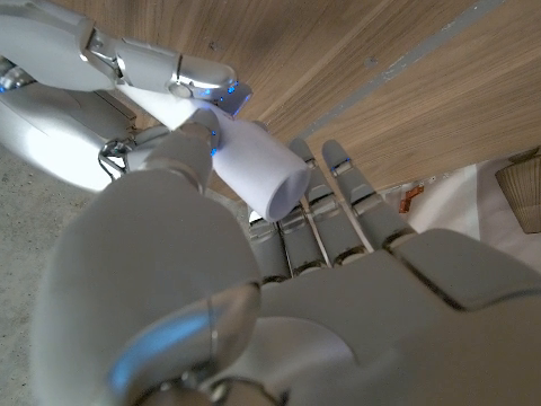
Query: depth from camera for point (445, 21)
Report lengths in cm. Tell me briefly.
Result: Close to 29cm.
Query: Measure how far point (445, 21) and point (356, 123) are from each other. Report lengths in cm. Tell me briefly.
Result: About 18cm, straight-line.
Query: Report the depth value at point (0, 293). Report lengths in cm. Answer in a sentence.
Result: I'd estimate 56cm.
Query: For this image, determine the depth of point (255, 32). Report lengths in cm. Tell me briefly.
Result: Roughly 36cm.
